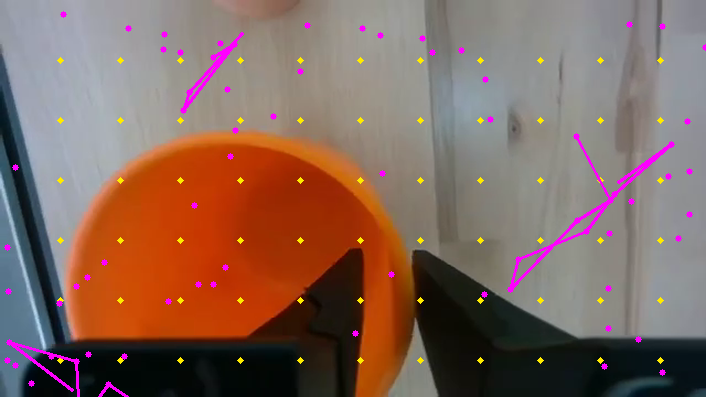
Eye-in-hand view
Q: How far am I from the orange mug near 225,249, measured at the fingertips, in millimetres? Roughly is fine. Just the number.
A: 68
